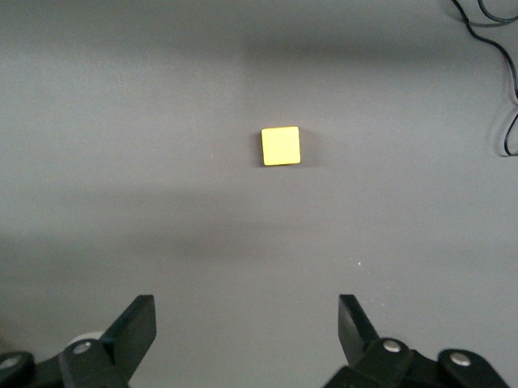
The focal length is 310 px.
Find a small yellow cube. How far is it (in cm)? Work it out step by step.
Position in the image: (280, 147)
Edge pixels: (279, 127), (282, 164)
Apparent size = sqrt((282 - 279)^2 + (164 - 127)^2) = 37 px
True size ≈ 5.2 cm
Distance from the camera = focal length * true size / apparent size = 310 * 5.2 / 37 = 43.6 cm
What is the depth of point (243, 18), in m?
0.442
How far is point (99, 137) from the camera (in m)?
0.492
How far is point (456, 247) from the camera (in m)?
0.501
